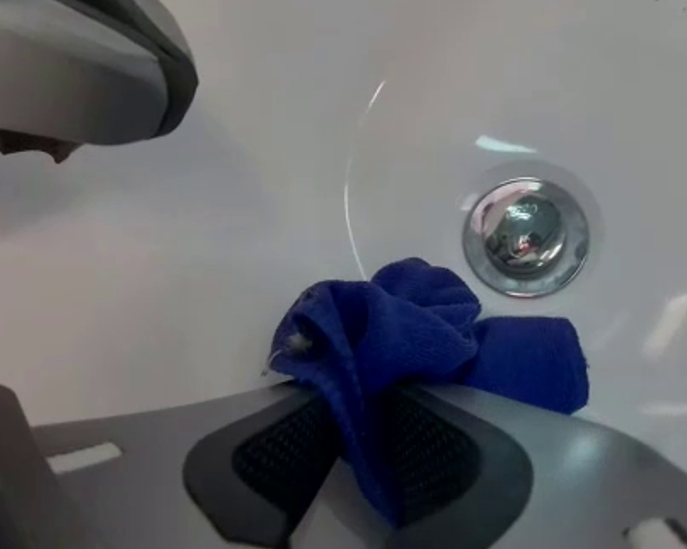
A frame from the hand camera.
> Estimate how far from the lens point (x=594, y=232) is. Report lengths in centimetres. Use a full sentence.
Measured from the camera, point (x=594, y=232) is 12.1 cm away.
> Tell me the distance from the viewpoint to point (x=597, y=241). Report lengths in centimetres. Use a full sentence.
Point (x=597, y=241) sits 11.9 cm from the camera.
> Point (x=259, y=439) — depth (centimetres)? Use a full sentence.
The estimated depth of point (x=259, y=439) from the camera is 6.9 cm.
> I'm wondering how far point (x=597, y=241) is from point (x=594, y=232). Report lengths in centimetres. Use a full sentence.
Measured point to point, point (x=594, y=232) and point (x=597, y=241) are 0.6 cm apart.
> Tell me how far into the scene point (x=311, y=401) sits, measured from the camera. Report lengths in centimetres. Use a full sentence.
The distance from the camera to point (x=311, y=401) comes out to 8.9 cm.
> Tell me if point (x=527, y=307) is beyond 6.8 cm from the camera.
Yes
